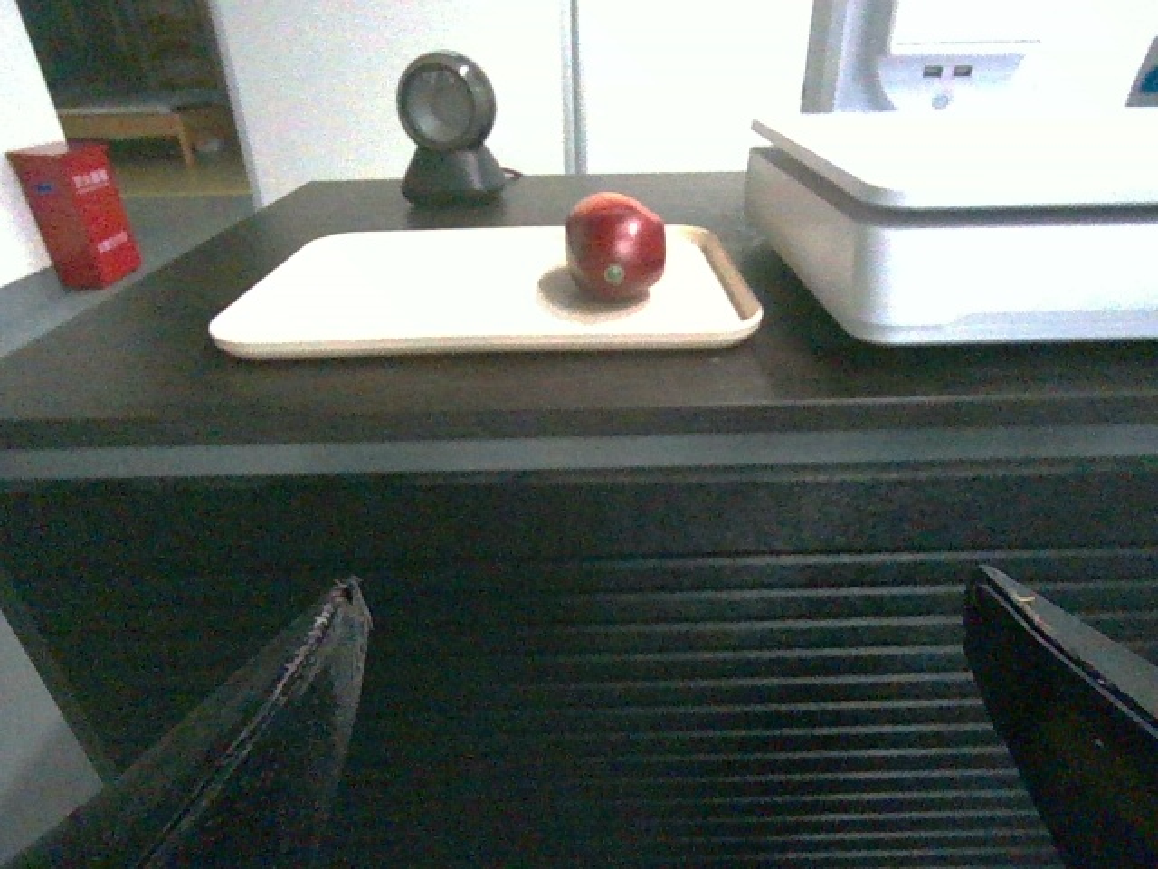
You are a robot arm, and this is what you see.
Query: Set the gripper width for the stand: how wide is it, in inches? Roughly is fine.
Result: ~3 inches
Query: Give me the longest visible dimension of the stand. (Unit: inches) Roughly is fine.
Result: ~5 inches
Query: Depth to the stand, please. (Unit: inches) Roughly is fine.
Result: ~27 inches
